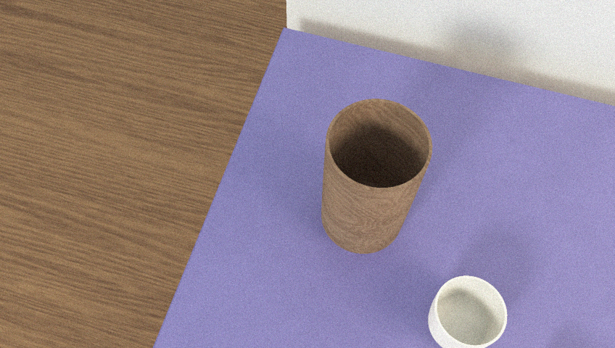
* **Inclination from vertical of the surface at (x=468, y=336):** 90 deg
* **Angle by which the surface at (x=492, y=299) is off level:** 87 deg
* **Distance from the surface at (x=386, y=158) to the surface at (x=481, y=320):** 21 cm
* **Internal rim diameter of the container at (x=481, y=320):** 7 cm
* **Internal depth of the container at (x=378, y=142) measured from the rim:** 17 cm
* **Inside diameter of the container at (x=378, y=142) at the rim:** 9 cm
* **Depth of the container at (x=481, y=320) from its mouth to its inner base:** 5 cm
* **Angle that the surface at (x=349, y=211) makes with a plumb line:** 0 deg
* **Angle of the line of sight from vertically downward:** 27 deg
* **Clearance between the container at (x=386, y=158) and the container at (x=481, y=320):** 8 cm
